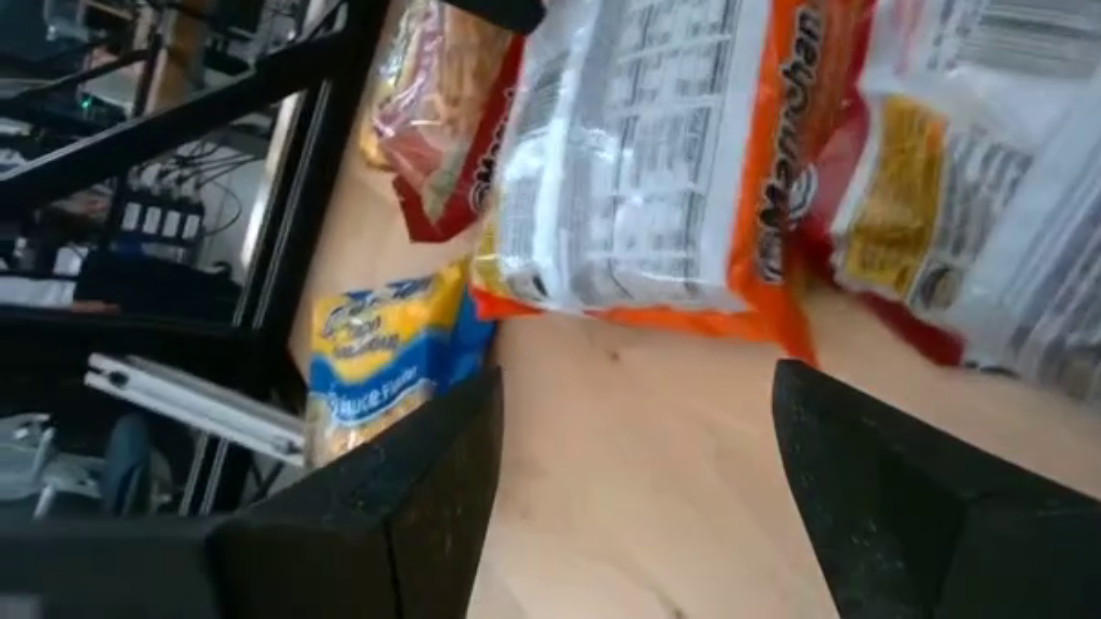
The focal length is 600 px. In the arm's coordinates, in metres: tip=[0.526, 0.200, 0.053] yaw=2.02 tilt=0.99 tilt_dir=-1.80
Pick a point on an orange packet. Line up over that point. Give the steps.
Orange packet: at (639, 145)
Going straight down, the gripper lands at: (715, 393)
Offset right in the picture ≈ -0.020 m
Offset up in the picture ≈ 0.062 m
Picture right, in the arm's axes = (cos(yaw), sin(yaw)) = (cos(2.02), sin(2.02)) = (-0.434, 0.901)
Picture up, in the arm's axes = (-sin(yaw), cos(yaw)) = (-0.901, -0.434)
Move = offset right × picture right + offset up × picture up = -0.020 × (-0.434, 0.901) + 0.062 × (-0.901, -0.434) = (-0.047, -0.045) m
Target = tip + move = (0.526, 0.200) + (-0.047, -0.045) = (0.479, 0.155) m
Length of the move = √((-0.047)² + (-0.045)²) = 0.065 m
Lined up before moving (within 0.02 m)? 0.065 ≥ 0.02, so no
